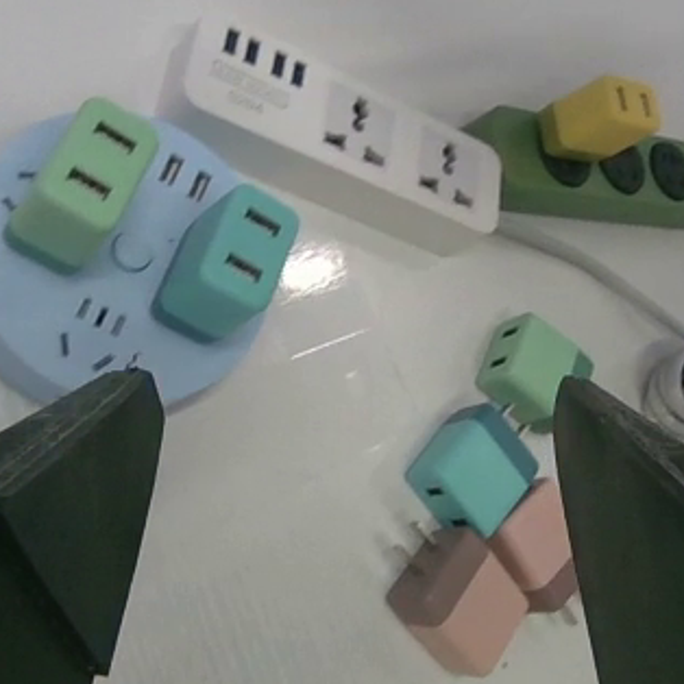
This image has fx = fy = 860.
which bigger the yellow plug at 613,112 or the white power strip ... the white power strip
